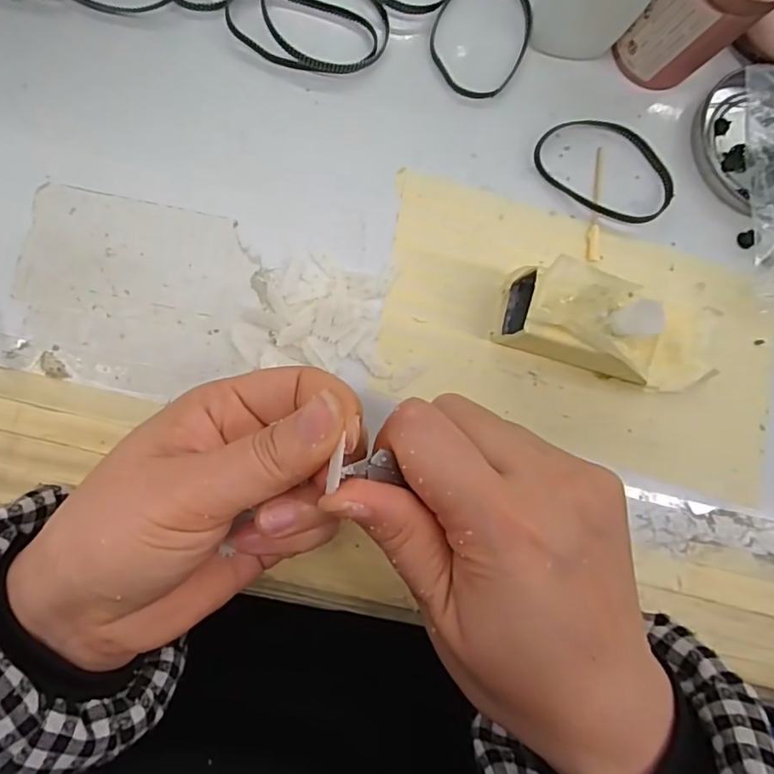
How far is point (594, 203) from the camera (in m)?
0.268
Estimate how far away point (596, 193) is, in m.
0.267
